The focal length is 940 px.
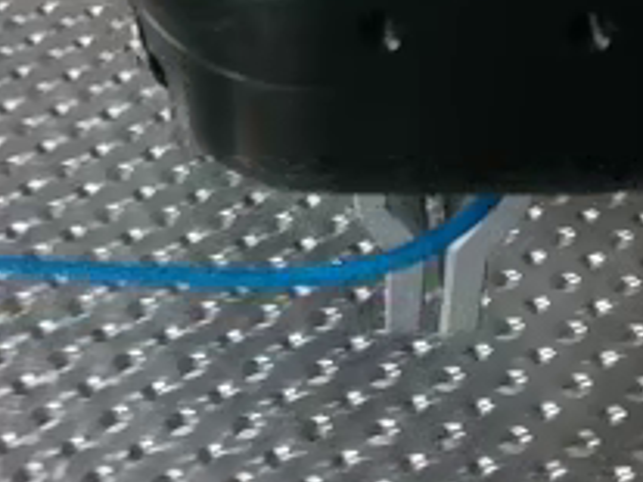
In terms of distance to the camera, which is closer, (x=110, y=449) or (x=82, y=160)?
(x=110, y=449)

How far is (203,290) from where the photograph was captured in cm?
31.4

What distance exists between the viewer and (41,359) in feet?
0.982

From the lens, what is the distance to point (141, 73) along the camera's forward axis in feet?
1.257

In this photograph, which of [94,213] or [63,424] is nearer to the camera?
[63,424]

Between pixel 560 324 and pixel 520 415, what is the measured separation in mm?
37

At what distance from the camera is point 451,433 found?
281mm

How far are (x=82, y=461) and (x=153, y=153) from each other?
126mm

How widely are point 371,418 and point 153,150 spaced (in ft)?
0.452

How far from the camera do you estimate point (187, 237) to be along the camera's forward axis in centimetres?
33.1

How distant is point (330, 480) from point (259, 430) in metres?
0.027

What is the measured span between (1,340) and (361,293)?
11.6 cm

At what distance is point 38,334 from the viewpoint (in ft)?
1.008

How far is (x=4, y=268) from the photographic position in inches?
12.52

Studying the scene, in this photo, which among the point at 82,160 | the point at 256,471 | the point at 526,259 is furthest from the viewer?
the point at 82,160

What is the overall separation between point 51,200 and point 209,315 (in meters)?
0.077

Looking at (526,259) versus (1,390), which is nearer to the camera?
(1,390)

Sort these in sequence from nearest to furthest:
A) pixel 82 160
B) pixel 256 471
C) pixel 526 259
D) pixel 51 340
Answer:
pixel 256 471 < pixel 51 340 < pixel 526 259 < pixel 82 160

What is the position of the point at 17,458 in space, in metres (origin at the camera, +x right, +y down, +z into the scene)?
(-0.088, 0.063, 0.278)

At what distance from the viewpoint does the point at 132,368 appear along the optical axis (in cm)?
30.0

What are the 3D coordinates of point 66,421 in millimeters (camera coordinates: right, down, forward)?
(-76, 54, 286)

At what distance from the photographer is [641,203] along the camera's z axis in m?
0.337

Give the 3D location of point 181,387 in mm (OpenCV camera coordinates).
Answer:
(-43, 45, 292)
